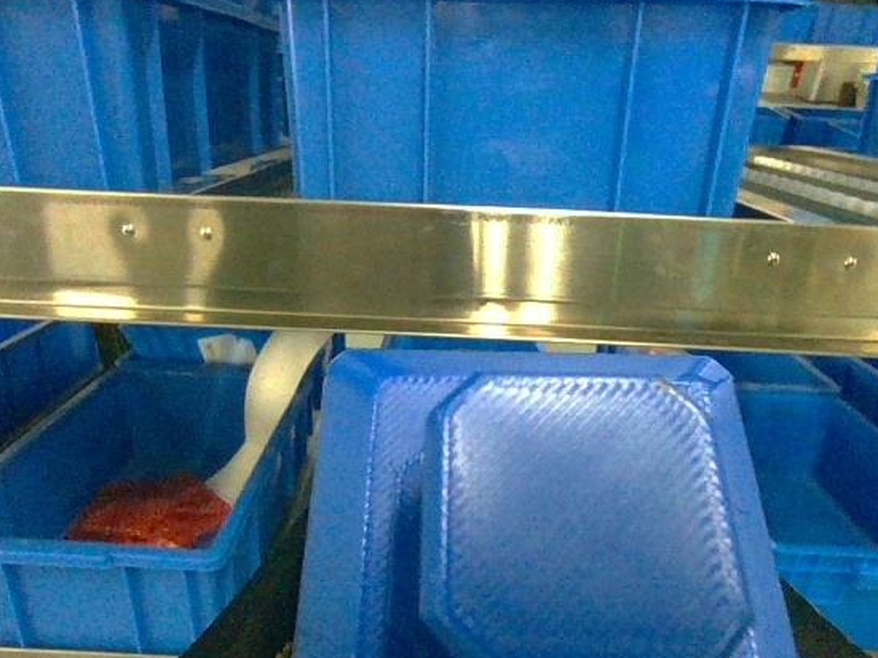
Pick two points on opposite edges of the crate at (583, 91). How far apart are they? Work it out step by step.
True size ~ 30.9 cm
Edges: (291, 80), (757, 98)
Apparent size = sqrt((757 - 291)**2 + (98 - 80)**2) = 466 px
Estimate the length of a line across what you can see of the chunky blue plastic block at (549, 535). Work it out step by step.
True size ~ 4.6 cm
Edges: (308, 535), (765, 535)
Apparent size = 765 - 308 = 457 px
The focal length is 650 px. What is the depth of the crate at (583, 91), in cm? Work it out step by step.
Depth = focal length * true size / apparent size = 650 * 30.9 / 466 = 43.1 cm
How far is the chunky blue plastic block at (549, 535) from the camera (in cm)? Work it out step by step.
Depth = focal length * true size / apparent size = 650 * 4.6 / 457 = 6.5 cm
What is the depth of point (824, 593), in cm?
75.1
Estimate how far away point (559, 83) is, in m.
0.421
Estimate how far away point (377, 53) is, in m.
0.416
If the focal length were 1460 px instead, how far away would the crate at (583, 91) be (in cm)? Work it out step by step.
Depth = focal length * true size / apparent size = 1460 * 30.9 / 466 = 96.8 cm
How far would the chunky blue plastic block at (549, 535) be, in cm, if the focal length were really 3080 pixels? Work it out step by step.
Depth = focal length * true size / apparent size = 3080 * 4.6 / 457 = 31.0 cm
